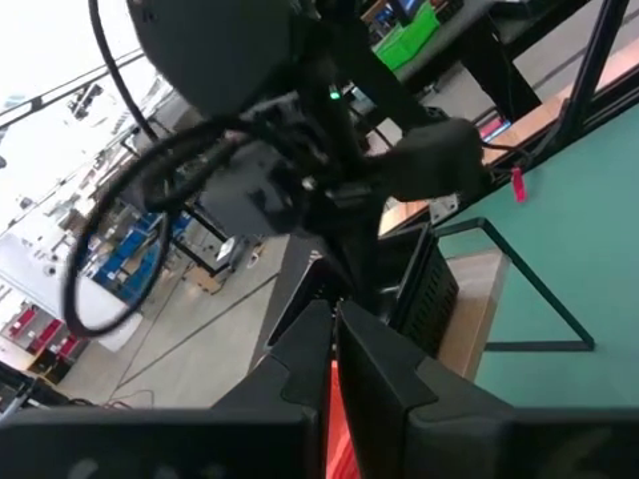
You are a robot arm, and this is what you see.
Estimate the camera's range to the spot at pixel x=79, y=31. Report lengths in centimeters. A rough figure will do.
369 centimeters.
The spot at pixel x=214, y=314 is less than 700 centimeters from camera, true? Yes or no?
Yes.
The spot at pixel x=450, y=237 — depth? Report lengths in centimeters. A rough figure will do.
68 centimeters.
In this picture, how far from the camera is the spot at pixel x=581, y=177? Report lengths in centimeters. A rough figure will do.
56 centimeters.
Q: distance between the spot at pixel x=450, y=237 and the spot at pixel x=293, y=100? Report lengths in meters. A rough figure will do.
0.50 meters.
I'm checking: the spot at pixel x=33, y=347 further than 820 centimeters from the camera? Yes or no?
No.
